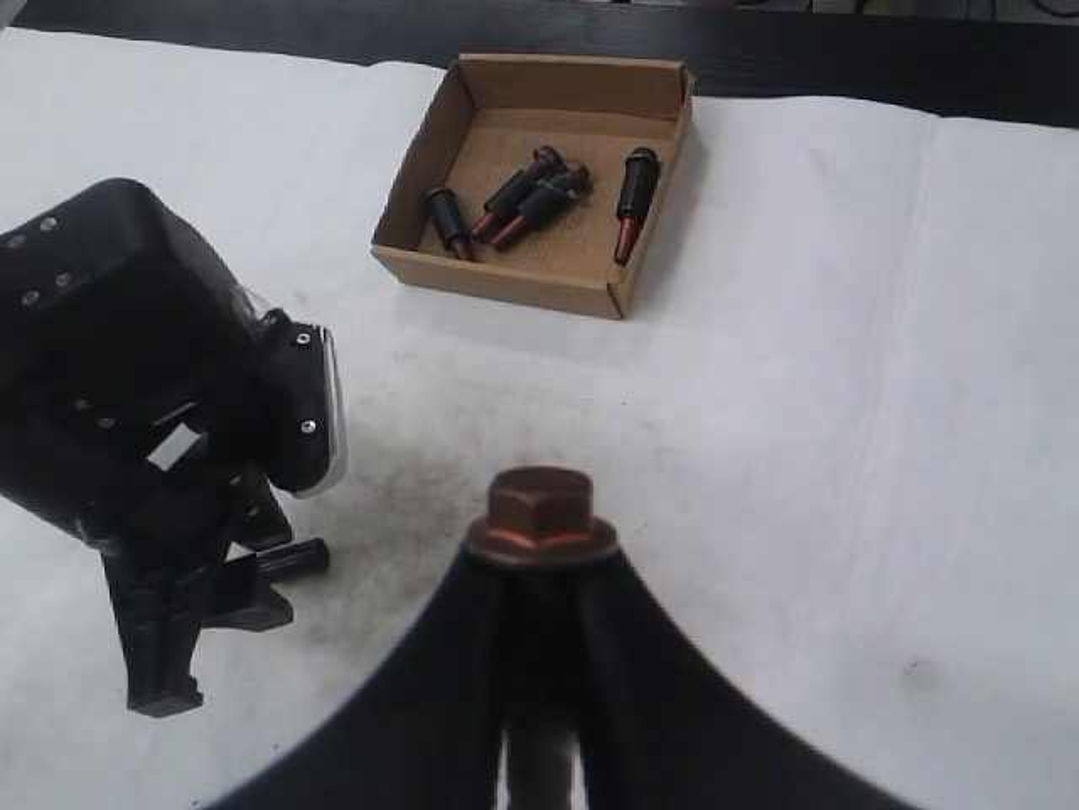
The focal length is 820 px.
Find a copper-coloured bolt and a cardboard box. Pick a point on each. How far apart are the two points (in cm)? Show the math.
Copper-coloured bolt: at (542, 513), depth ≈ 10.7 cm
Cardboard box: at (506, 286), depth ≈ 46.9 cm
Gap in the image plane ≈ 6.8 cm
Depth gap = 46.9 - 10.7 = 36.2 cm
Total distance = sqrt(gap in the image plane^2 + depth gap^2) = sqrt(6.8^2 + 36.2^2) = 36.8 cm
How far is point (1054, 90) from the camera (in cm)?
45.2
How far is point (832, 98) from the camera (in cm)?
48.6
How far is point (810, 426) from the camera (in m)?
0.412
